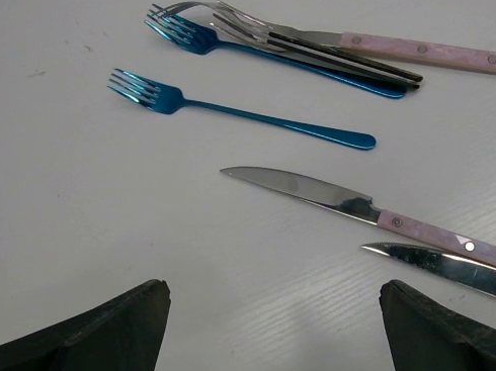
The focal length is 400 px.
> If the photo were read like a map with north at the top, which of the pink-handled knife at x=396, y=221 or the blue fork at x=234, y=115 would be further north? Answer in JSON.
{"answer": "the blue fork"}
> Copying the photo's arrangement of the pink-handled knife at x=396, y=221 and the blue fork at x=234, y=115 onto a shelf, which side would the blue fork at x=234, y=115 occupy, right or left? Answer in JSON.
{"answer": "left"}
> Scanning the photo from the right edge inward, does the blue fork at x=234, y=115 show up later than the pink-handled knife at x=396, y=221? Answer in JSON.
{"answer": "yes"}
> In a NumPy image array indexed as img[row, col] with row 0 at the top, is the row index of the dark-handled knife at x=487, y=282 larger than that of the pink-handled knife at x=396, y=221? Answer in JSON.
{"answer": "yes"}
